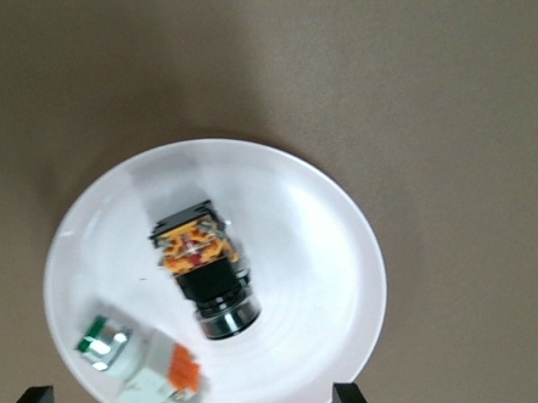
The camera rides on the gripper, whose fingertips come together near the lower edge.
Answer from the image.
Robot: what's my move to the pink plate at 320,230 in my own frame, on all axes? (Unit: inches) Use signs: + is right and up and forward.

[2.5, 1.7, 3.7]

